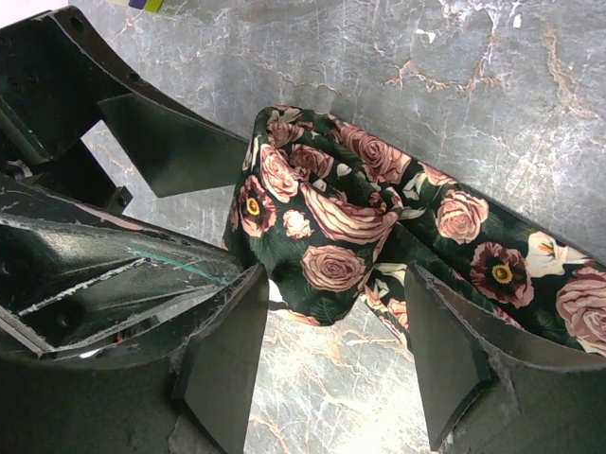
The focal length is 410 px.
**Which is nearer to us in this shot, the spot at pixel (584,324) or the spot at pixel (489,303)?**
the spot at pixel (584,324)

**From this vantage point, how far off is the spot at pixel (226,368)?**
9.8cm

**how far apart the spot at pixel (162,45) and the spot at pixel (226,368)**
28.3cm

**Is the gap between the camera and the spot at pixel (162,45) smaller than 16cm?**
no

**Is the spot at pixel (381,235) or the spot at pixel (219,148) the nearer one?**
the spot at pixel (381,235)

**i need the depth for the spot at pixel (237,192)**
16.5cm

